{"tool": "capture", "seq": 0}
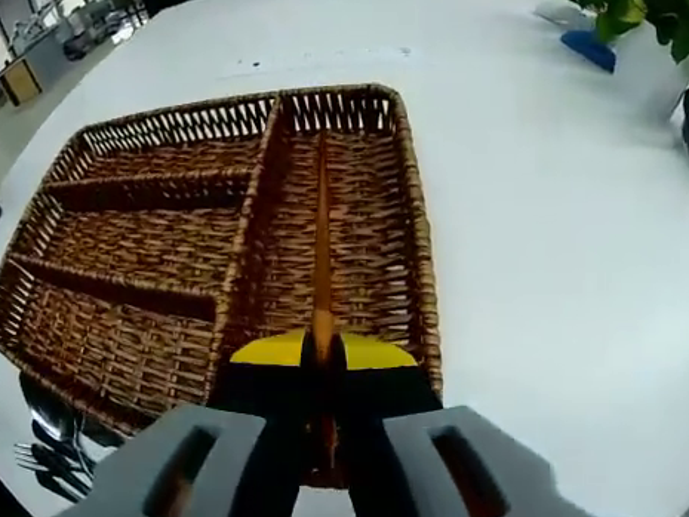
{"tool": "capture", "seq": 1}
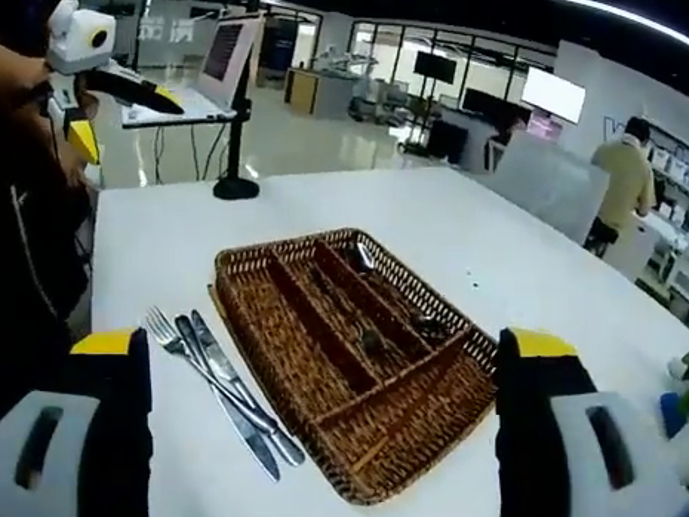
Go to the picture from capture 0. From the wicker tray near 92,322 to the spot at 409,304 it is 234 mm.
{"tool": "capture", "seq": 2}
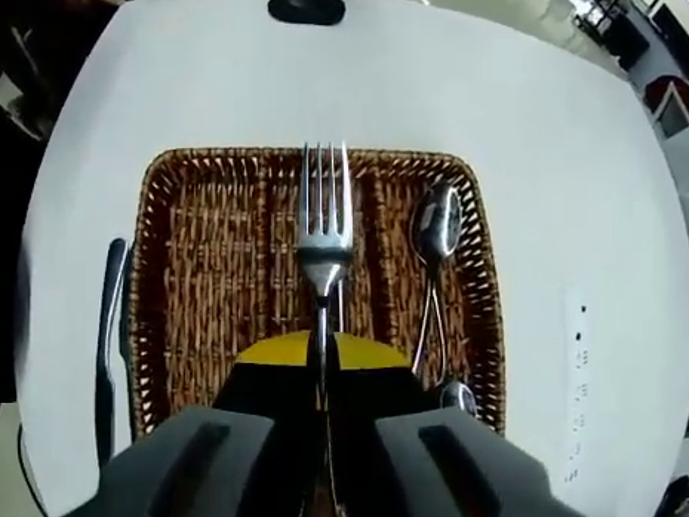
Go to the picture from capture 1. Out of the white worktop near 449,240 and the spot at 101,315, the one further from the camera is the white worktop near 449,240.
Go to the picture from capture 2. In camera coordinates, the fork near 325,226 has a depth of 142 mm.
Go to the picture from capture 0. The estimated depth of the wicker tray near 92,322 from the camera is 185 mm.
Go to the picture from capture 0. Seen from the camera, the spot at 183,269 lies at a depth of 206 mm.
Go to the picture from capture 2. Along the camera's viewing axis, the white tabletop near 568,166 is 338 mm out.
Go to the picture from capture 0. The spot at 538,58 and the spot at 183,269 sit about 548 mm from each other.
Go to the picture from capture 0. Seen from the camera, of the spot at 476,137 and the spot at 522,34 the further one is the spot at 522,34.
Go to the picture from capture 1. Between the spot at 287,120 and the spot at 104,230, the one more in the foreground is the spot at 104,230.
